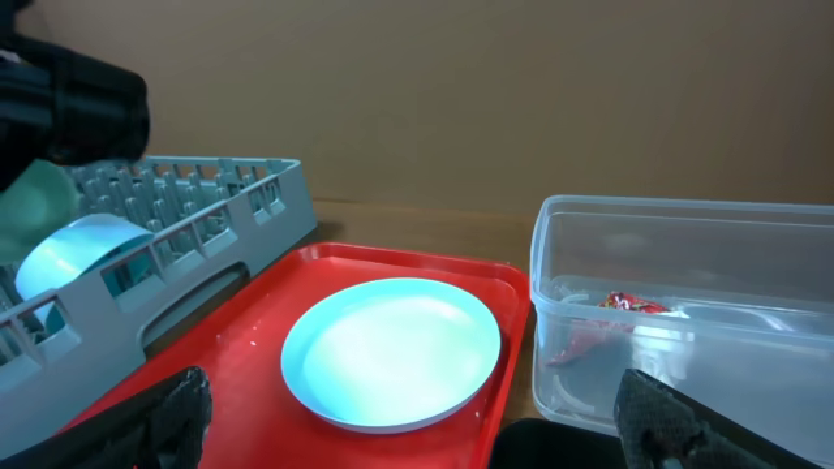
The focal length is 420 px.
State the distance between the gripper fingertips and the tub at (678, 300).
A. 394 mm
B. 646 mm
A
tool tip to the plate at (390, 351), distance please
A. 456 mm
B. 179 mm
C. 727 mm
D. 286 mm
D
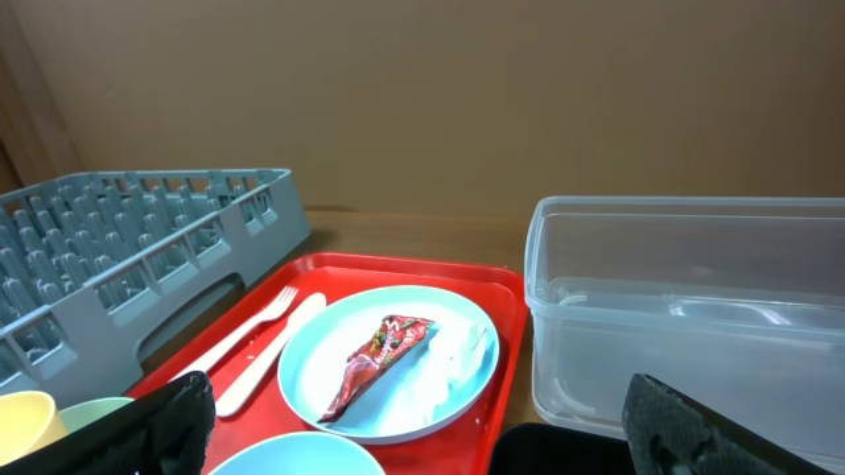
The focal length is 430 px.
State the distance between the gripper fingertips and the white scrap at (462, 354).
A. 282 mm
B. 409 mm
A
